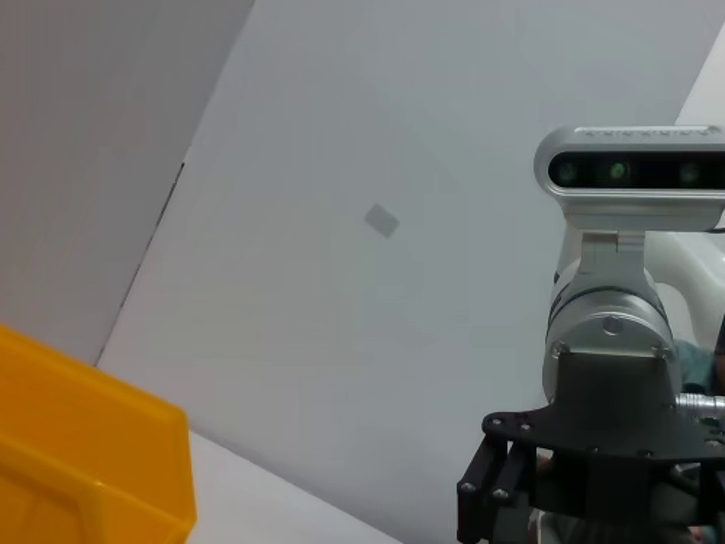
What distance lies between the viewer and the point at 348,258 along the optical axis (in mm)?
832

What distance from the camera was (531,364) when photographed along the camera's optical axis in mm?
815

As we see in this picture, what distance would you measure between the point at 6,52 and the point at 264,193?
336 millimetres

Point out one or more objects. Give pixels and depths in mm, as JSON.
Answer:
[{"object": "trash can", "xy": [45, 466], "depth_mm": 400}]

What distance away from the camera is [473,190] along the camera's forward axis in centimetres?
80.9

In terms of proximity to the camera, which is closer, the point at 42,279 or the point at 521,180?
the point at 42,279

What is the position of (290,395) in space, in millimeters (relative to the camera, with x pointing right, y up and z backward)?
(-69, -119, -848)

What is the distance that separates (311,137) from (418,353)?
0.227 meters

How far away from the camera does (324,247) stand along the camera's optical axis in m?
0.834

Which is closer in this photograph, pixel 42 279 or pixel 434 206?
pixel 42 279

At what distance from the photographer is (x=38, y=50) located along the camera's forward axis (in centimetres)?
55.5

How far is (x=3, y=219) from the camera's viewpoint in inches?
24.06

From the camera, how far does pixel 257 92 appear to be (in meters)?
0.830

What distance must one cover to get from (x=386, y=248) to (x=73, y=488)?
468 millimetres

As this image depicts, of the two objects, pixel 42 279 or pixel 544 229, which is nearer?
pixel 42 279

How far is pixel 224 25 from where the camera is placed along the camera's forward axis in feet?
2.581

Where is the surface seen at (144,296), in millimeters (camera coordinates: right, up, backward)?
(-213, -24, -867)

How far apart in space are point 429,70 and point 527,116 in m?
0.098
